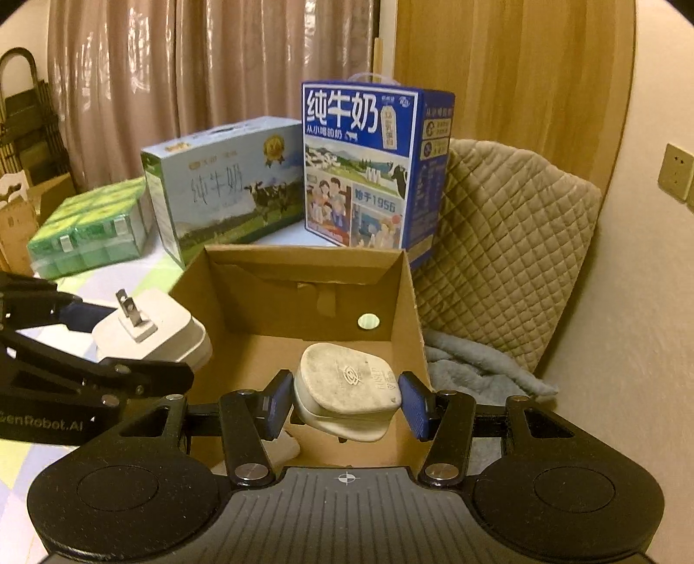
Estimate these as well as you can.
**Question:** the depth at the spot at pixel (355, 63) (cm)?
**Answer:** 106.8 centimeters

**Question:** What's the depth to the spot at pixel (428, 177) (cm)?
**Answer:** 41.8 centimeters

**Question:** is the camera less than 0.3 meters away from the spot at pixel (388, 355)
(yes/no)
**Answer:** no

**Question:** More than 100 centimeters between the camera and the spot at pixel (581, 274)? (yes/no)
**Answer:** no

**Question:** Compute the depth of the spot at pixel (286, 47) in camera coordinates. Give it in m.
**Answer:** 1.023 meters

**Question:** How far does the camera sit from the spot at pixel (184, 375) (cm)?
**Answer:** 14.8 centimeters

